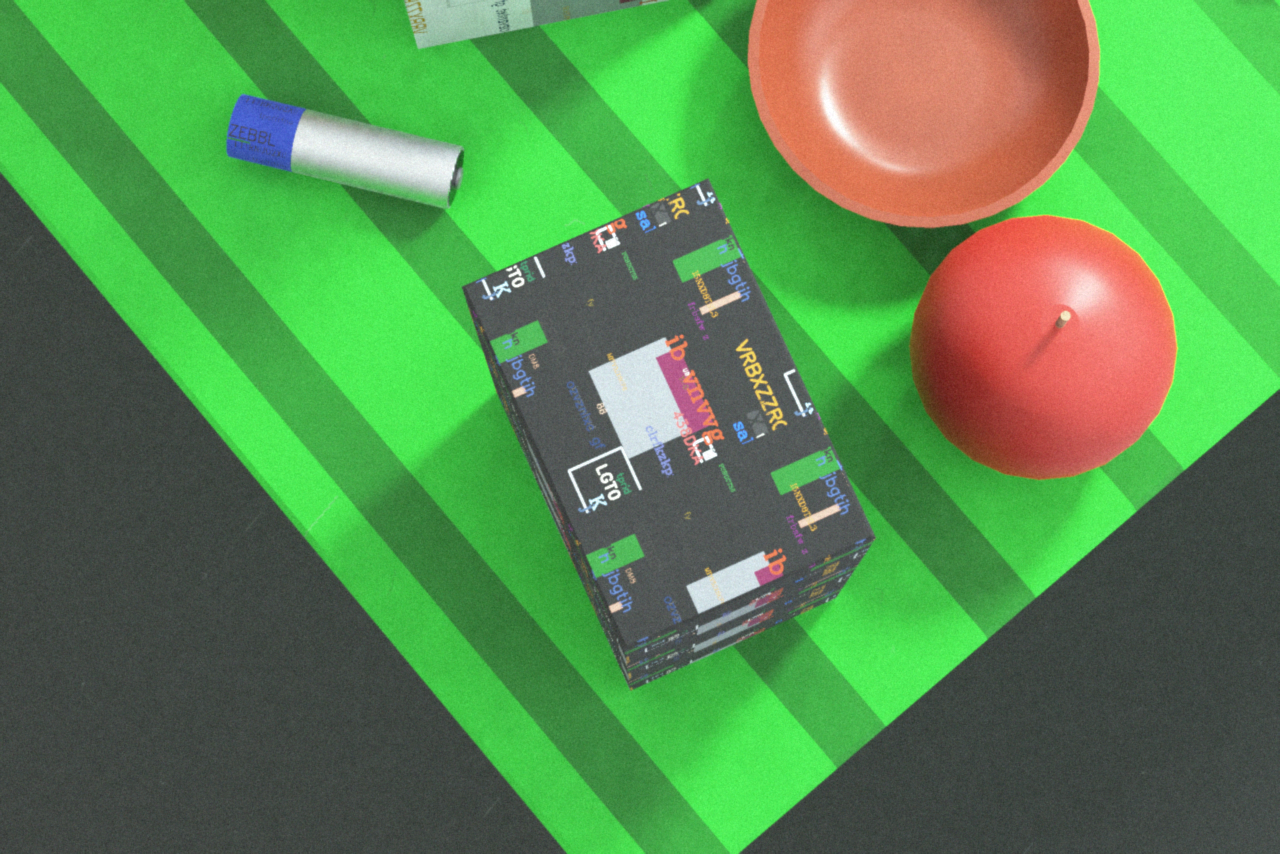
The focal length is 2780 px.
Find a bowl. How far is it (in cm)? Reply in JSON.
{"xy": [924, 99], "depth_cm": 79.6}
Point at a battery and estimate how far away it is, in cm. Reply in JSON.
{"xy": [345, 151], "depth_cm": 78.0}
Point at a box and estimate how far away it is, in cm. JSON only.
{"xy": [669, 433], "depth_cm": 64.0}
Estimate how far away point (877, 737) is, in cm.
138.6
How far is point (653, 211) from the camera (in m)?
0.648
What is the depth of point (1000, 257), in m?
0.733
